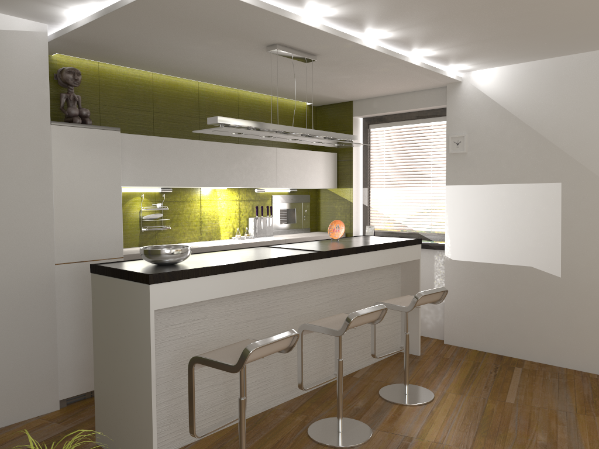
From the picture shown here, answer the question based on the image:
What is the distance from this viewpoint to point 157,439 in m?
3.07

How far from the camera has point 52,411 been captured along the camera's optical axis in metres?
3.74

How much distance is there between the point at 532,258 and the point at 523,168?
83 cm

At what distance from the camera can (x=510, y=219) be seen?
4886 millimetres

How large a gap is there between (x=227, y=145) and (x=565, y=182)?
10.2ft

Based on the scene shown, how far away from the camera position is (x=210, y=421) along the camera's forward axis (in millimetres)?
3366

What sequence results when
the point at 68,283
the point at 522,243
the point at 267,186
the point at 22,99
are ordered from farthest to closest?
1. the point at 267,186
2. the point at 522,243
3. the point at 68,283
4. the point at 22,99

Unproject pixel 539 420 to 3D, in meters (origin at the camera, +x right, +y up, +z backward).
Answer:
(1.64, -1.35, -3.56)

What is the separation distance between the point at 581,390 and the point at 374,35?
3206 mm

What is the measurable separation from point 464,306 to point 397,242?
1200 mm

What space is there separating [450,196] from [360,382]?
2.14 m

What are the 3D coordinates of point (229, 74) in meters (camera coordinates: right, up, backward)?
(-0.65, 1.38, -4.78)

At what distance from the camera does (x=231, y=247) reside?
496 centimetres

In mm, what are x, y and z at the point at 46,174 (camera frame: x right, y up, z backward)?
(-1781, 352, -3652)

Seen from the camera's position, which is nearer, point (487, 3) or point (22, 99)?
point (487, 3)

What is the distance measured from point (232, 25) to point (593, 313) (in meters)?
3.77

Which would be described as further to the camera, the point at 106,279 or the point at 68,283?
the point at 68,283

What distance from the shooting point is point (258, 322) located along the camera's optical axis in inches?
144

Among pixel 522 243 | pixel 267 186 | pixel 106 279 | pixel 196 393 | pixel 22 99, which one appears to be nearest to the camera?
pixel 106 279

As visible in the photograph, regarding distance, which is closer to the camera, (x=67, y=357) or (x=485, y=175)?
(x=67, y=357)

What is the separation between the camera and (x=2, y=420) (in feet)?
11.5

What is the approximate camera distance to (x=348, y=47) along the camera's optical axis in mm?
3925

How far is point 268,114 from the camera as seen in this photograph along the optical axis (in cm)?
590
